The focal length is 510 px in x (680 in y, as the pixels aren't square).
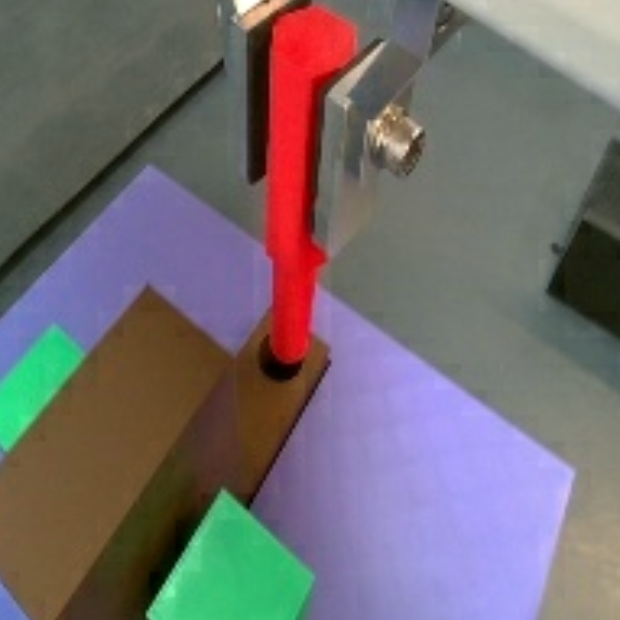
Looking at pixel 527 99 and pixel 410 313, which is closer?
pixel 410 313

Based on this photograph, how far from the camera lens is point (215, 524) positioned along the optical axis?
132 millimetres

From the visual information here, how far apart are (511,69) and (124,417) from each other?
1.350 feet

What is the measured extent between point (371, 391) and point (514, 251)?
0.165 meters

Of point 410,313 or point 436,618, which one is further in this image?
point 410,313

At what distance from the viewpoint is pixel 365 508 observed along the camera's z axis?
7.62 inches

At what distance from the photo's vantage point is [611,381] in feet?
0.961

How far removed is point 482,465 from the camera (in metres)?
0.205

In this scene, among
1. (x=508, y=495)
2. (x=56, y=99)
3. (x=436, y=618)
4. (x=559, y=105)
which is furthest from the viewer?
(x=559, y=105)

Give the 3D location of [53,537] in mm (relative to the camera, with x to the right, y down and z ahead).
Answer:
(-54, 36, 103)

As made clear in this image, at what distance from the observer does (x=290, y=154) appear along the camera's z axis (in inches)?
5.25

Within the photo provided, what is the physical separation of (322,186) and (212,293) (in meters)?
0.116

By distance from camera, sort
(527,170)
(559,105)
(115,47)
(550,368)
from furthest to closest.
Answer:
(559,105)
(527,170)
(115,47)
(550,368)

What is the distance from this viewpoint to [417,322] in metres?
0.302

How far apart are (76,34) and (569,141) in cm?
35.8

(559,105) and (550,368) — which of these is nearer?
(550,368)

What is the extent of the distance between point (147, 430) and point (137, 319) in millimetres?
24

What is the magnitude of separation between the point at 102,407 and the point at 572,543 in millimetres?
226

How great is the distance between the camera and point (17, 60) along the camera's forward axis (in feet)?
0.982

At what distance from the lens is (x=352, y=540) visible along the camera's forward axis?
0.616ft

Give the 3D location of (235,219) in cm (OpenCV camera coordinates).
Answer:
(-4.9, -4.5, 33.1)

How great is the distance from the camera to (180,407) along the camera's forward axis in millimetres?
119

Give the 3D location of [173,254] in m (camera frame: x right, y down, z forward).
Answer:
(-0.067, -0.020, 0.243)
